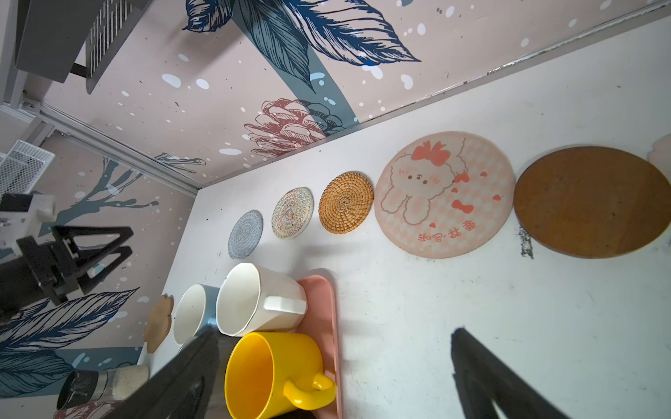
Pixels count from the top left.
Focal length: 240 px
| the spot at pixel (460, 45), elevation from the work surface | 39 millimetres. |
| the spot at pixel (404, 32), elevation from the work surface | 93 millimetres. |
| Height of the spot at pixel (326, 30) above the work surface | 152 millimetres. |
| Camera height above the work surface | 312 millimetres. |
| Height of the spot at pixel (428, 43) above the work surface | 63 millimetres. |
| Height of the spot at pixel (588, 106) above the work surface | 0 millimetres. |
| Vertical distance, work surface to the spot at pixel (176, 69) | 241 millimetres. |
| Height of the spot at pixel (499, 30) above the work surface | 35 millimetres. |
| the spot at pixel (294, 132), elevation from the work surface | 20 millimetres. |
